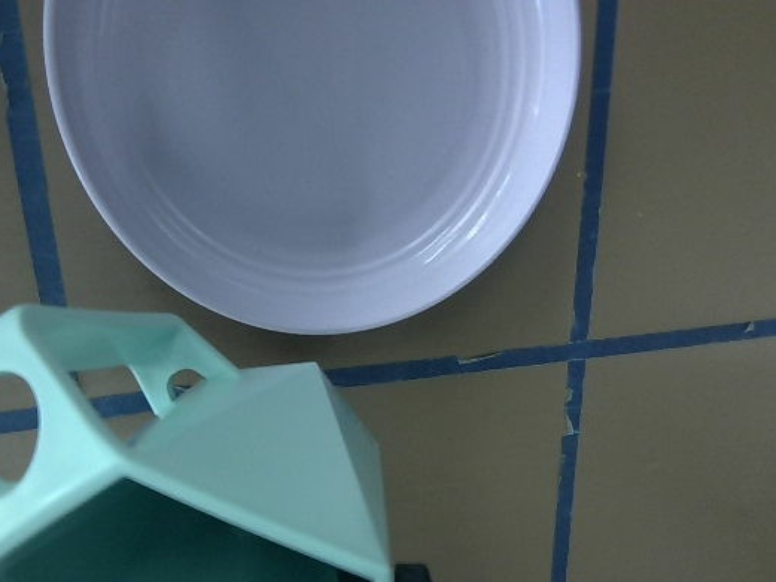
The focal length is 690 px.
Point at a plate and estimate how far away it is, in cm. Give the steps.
Pixel: (316, 164)
Endpoints: (75, 166), (553, 166)
Size in the image = 553 - 75 = 478 px
Actual size ≈ 18.6 cm
Distance from the camera = focal length × actual size / size in the image = 690 × 18.6 / 478 = 26.8 cm
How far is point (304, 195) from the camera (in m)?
0.29
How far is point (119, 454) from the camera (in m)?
0.12
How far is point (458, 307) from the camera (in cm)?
32.5
